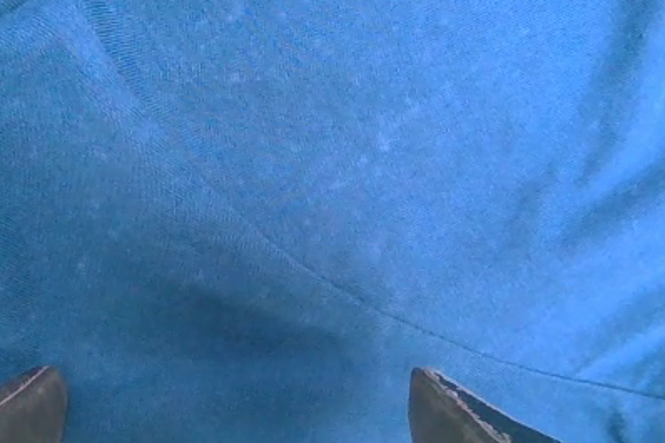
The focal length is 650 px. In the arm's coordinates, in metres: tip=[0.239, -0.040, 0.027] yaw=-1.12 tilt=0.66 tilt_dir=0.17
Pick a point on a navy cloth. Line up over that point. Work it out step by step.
Navy cloth: at (246, 144)
Spot straight below the gripper: (224, 363)
Gap right in the image ≈ 0.005 m
Gap up in the image ≈ 0.052 m
Image right, in the arm's axes = (cos(yaw), sin(yaw)) = (cos(-1.12), sin(-1.12)) = (0.436, -0.900)
Image up, in the arm's axes = (-sin(yaw), cos(yaw)) = (0.900, 0.436)
Move = gap right · image right + gap up · image up = 0.005 · (0.436, -0.900) + 0.052 · (0.900, 0.436) = (0.049, 0.018) m
Goal = tip + move = (0.239, -0.040) + (0.049, 0.018) = (0.288, -0.022) m
Length of the move = √(0.049² + 0.018²) = 0.052 m
Lined up already (within 0.02 m)? 0.052 ≥ 0.02, so no
